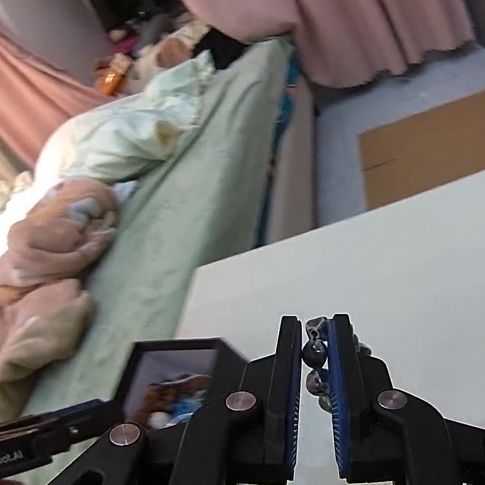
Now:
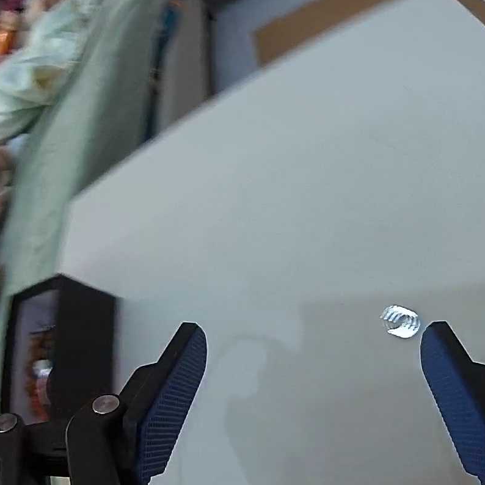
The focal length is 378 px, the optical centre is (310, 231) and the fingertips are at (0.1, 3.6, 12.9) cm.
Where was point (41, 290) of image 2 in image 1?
[178, 347]
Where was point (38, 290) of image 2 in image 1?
[174, 346]
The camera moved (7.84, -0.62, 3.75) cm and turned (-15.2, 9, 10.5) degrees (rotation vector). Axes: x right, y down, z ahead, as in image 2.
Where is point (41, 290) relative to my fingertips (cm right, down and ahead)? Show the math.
Match in image 1: (178, 347)
Lens distortion: too large to triangulate
Depth ≈ 24.1 cm
Right of the camera ≈ -21.4 cm
Down from the camera ≈ 4.7 cm
Offset = (right, down, depth) − fingertips = (-21.4, 4.7, 24.1) − (0.1, 3.6, 12.9) = (-21.5, 1.1, 11.2) cm
Between the fingers? no
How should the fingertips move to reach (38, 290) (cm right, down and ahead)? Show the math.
Match in image 1: (174, 346)
Lens distortion: too large to triangulate
Depth ≈ 24.1 cm
Right of the camera ≈ -21.7 cm
Down from the camera ≈ 4.7 cm
Offset = (right, down, depth) − fingertips = (-21.7, 4.7, 24.1) − (0.1, 3.6, 12.9) = (-21.8, 1.1, 11.2) cm
Between the fingers? no
